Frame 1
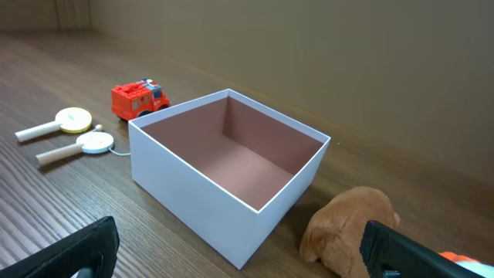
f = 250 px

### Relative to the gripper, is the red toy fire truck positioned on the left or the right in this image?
Left.

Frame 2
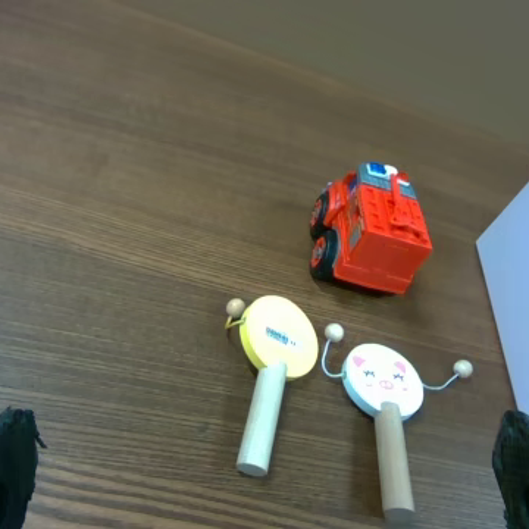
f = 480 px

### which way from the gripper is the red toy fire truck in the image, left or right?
Right.

